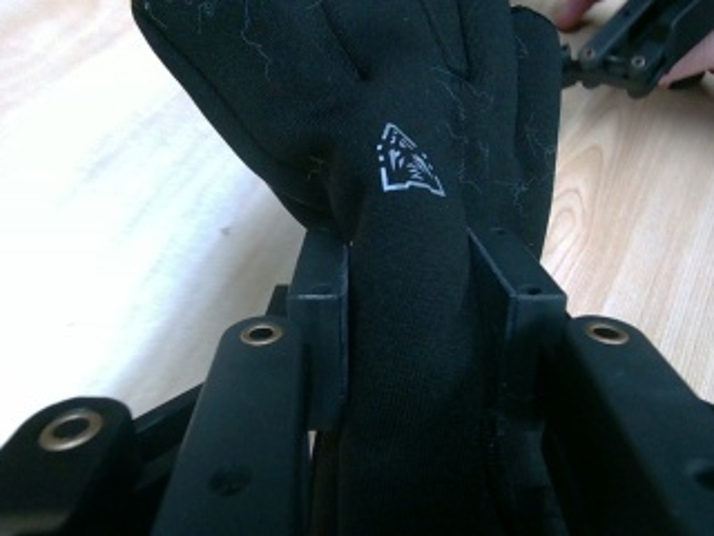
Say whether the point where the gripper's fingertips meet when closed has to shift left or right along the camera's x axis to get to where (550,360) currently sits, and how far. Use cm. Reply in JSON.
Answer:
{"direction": "right", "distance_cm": 1.9}

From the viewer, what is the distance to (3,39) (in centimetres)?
20.7

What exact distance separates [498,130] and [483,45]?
19mm

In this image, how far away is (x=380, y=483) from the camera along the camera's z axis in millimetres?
84

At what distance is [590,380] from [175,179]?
17.8cm

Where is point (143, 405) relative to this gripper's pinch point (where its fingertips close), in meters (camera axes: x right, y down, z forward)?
(-0.085, 0.044, 0.053)

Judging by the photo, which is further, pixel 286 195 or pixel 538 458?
pixel 286 195

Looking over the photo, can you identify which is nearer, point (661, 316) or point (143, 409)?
point (143, 409)

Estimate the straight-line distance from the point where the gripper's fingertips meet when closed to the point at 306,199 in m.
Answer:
0.03

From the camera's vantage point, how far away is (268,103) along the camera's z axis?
0.10 meters

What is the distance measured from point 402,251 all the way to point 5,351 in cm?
14.7

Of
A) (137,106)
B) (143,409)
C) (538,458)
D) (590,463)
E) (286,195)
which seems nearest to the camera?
(590,463)

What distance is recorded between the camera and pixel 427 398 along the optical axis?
0.08m

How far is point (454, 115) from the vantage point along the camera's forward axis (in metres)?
0.10

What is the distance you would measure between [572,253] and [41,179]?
0.23m

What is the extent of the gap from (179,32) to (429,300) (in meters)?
0.07

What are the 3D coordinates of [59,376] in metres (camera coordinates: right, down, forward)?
(-0.098, 0.036, 0.162)

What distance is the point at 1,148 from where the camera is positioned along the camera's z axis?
0.19m

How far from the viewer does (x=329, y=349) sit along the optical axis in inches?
3.28

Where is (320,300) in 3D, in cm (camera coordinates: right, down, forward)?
(-0.6, 0.5, 8.1)

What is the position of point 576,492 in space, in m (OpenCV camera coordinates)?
(0.031, 0.032, 0.068)

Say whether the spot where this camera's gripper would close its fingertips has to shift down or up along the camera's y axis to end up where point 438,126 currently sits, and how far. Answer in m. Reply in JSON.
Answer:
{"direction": "up", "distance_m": 0.031}

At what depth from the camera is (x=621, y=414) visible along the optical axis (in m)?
0.06

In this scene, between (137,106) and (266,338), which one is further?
(137,106)

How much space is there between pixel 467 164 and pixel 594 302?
0.15m

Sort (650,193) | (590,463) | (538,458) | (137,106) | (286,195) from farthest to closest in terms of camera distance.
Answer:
1. (650,193)
2. (137,106)
3. (286,195)
4. (538,458)
5. (590,463)

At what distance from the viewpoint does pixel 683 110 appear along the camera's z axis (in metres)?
0.29
